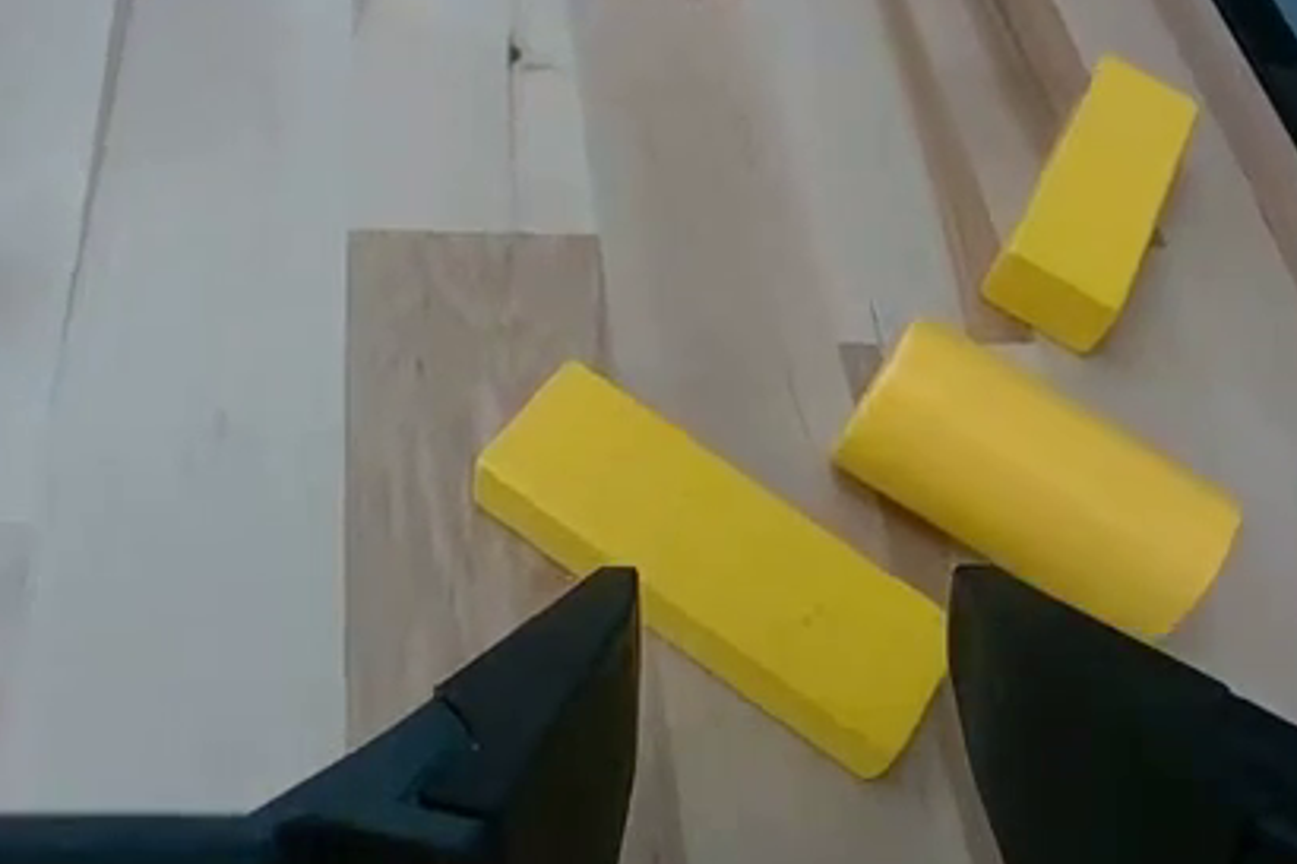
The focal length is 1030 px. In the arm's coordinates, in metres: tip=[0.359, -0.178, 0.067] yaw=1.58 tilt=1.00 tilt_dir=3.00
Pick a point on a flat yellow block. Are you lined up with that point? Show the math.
Flat yellow block: at (703, 564)
Going straight down, the gripper lands at: (688, 780)
Offset right in the image ≈ -0.001 m
Offset up in the image ≈ 0.026 m
Image right, in the arm's axes = (cos(yaw), sin(yaw)) = (cos(1.58), sin(1.58)) = (-0.009, 1.000)
Image up, in the arm's axes = (-sin(yaw), cos(yaw)) = (-1.000, -0.009)
Move = offset right × image right + offset up × image up = -0.001 × (-0.009, 1.000) + 0.026 × (-1.000, -0.009) = (-0.026, -0.001) m
Goal = tip + move = (0.359, -0.178) + (-0.026, -0.001) = (0.333, -0.179) m
Distance to move = √((-0.026)² + (-0.001)²) = 0.026 m
Lined up (within 0.02 m)? 0.026 ≥ 0.02, so no
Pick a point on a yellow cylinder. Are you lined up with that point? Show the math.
Yellow cylinder: at (1039, 479)
Going straight down, the gripper lands at: (688, 780)
Offset right in the image ≈ 0.049 m
Offset up in the image ≈ 0.041 m
Image right, in the arm's axes = (cos(yaw), sin(yaw)) = (cos(1.58), sin(1.58)) = (-0.009, 1.000)
Image up, in the arm's axes = (-sin(yaw), cos(yaw)) = (-1.000, -0.009)
Move = offset right × image right + offset up × image up = 0.049 × (-0.009, 1.000) + 0.041 × (-1.000, -0.009) = (-0.041, 0.049) m
Goal = tip + move = (0.359, -0.178) + (-0.041, 0.049) = (0.318, -0.129) m
Distance to move = √((-0.041)² + 0.049²) = 0.064 m
Lined up (within 0.02 m)? 0.064 ≥ 0.02, so no
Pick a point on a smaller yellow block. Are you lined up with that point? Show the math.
Smaller yellow block: at (1089, 200)
Going straight down, the gripper lands at: (688, 780)
Offset right in the image ≈ 0.079 m
Offset up in the image ≈ 0.116 m
Image right, in the arm's axes = (cos(yaw), sin(yaw)) = (cos(1.58), sin(1.58)) = (-0.009, 1.000)
Image up, in the arm's axes = (-sin(yaw), cos(yaw)) = (-1.000, -0.009)
Move = offset right × image right + offset up × image up = 0.079 × (-0.009, 1.000) + 0.116 × (-1.000, -0.009) = (-0.117, 0.078) m
Goal = tip + move = (0.359, -0.178) + (-0.117, 0.078) = (0.242, -0.100) m
Distance to move = √((-0.117)² + 0.078²) = 0.141 m
Lined up (within 0.02 m)? 0.141 ≥ 0.02, so no
